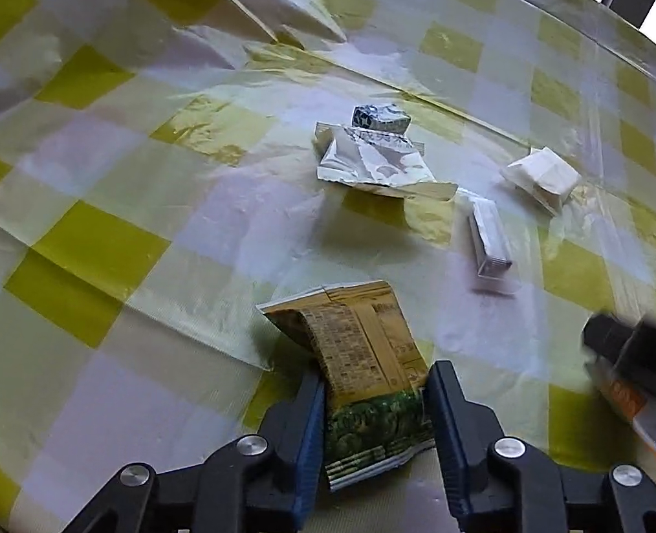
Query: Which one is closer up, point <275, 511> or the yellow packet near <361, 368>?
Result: point <275, 511>
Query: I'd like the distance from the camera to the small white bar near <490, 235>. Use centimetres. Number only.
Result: 18.1
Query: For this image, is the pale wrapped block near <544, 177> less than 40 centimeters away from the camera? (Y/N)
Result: Y
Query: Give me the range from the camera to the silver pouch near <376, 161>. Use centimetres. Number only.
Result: 17.8
